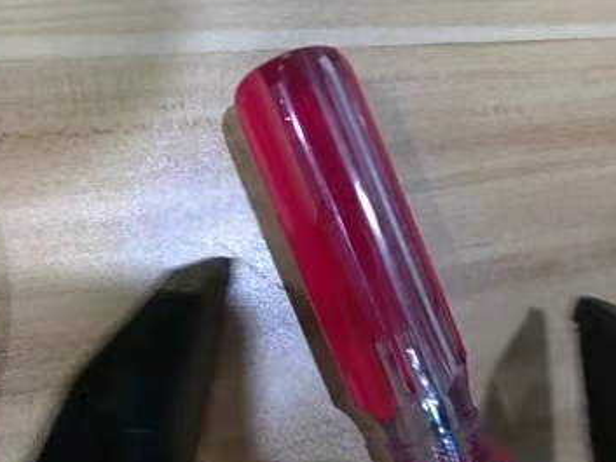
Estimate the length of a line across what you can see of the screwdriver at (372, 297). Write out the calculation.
Actual span: about 2.0 cm
Opposite edges: (317, 320), (435, 273)
Span in pixels = sqrt((435 - 317)^2 + (320 - 273)^2) = 127 px
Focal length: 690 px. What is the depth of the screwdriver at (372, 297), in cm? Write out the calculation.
Distance from the camera = focal length * actual span / span in pixels = 690 * 2.0 / 127 = 10.9 cm
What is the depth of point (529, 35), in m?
0.143
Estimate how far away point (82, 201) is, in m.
0.120
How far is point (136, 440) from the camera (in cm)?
7.9
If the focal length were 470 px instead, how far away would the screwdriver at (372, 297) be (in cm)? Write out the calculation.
Distance from the camera = focal length * actual span / span in pixels = 470 * 2.0 / 127 = 7.4 cm
